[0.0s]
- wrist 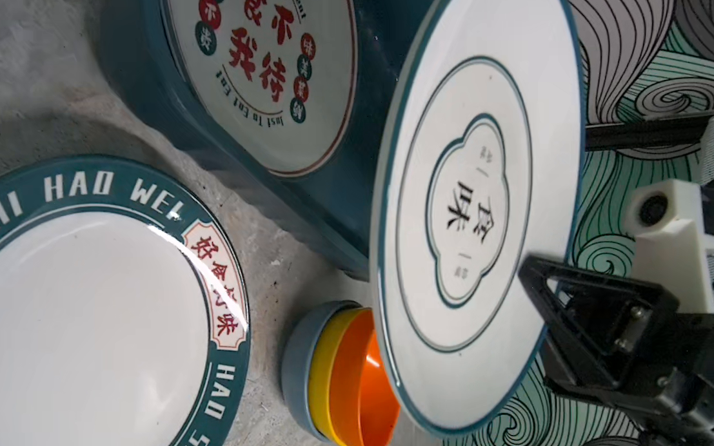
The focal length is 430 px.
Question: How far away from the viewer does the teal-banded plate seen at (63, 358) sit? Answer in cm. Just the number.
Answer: 19.7

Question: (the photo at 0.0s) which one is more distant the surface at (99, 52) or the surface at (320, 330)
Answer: surface at (320, 330)

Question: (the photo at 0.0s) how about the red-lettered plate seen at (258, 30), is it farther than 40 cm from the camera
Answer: No.

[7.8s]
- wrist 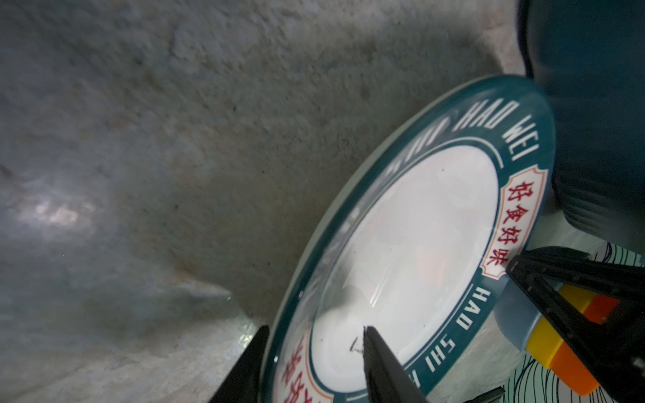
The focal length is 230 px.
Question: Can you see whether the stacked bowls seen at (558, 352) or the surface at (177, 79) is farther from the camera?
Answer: stacked bowls seen at (558, 352)

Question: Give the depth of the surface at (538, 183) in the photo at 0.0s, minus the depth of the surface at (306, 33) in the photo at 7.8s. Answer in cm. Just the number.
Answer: 20.7

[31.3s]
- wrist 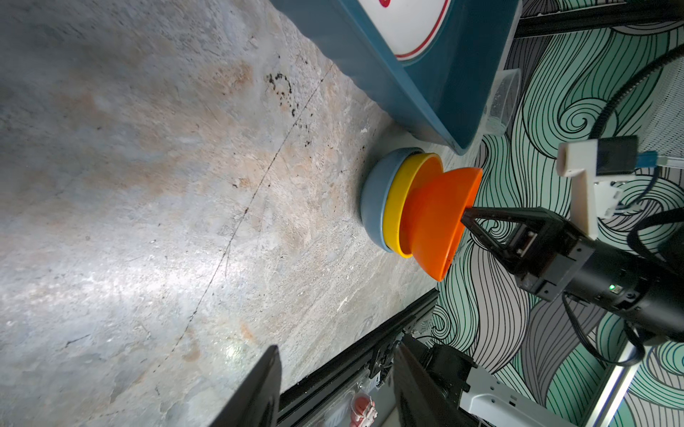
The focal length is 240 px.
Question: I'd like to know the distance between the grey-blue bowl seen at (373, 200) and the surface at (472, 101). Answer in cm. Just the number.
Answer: 19.8

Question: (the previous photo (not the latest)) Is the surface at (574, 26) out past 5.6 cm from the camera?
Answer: Yes.

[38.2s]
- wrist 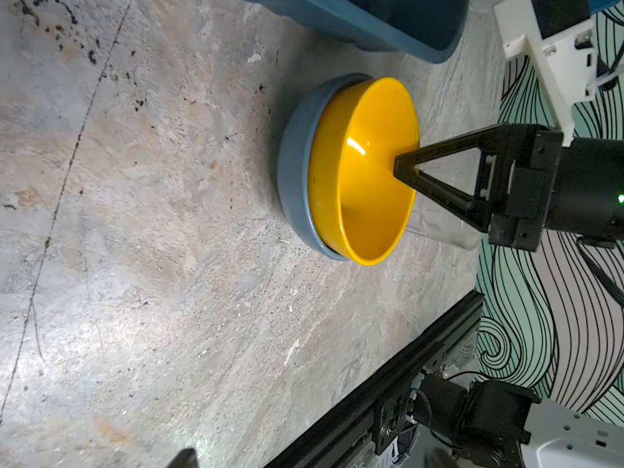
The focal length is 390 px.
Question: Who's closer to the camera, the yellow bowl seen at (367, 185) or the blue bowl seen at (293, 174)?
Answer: blue bowl

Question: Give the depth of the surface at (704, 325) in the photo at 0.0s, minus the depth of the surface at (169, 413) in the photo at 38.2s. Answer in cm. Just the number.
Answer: 4.2

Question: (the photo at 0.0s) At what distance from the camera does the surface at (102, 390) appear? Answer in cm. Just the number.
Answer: 21.4

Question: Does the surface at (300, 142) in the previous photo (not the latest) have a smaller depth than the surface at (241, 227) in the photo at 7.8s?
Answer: No.

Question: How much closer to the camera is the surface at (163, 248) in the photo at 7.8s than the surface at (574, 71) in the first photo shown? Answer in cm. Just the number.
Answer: 19.3

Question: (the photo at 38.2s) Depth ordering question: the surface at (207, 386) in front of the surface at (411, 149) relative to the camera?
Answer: Yes.

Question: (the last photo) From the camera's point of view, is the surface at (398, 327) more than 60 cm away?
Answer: No.

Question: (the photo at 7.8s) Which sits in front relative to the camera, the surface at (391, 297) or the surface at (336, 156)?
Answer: surface at (336, 156)

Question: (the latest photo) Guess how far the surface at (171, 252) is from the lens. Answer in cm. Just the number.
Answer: 21.6

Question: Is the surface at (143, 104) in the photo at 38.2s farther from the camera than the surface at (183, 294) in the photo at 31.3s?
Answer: Yes.

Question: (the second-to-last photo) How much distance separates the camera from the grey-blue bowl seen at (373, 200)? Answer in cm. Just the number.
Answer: 25.2

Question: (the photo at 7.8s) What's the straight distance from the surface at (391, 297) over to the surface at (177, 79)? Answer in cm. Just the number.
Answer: 14.0

